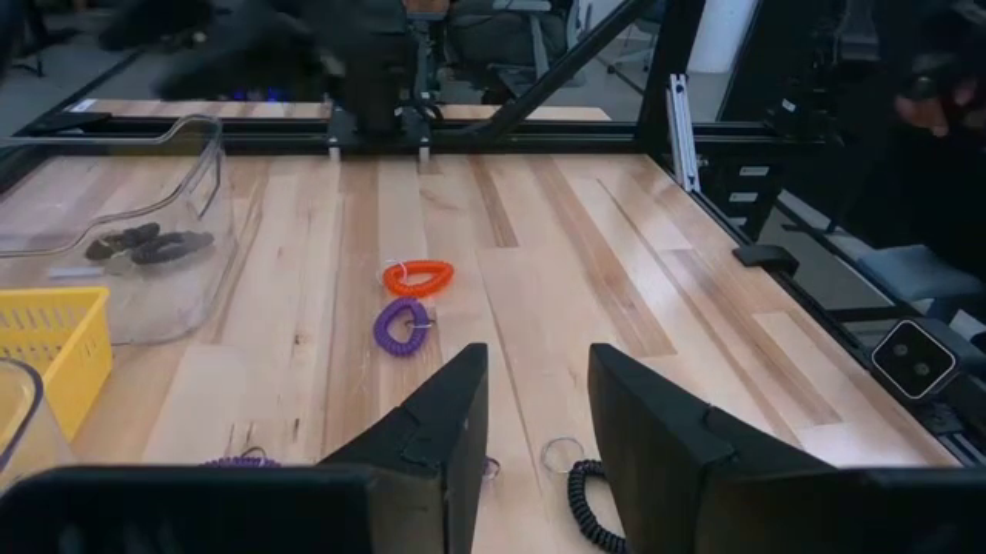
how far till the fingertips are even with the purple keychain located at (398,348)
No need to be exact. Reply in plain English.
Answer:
Close to 23 cm.
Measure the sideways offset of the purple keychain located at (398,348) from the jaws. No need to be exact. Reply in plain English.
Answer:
Should be 8 cm left.
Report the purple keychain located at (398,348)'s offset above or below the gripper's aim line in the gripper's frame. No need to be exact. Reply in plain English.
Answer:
Move 11 cm down.
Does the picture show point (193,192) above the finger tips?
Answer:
Yes.
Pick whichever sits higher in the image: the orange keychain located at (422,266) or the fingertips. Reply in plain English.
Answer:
In the image, the orange keychain located at (422,266) appears higher than the fingertips.
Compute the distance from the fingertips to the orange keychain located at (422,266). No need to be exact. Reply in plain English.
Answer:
Estimated at 34 cm.
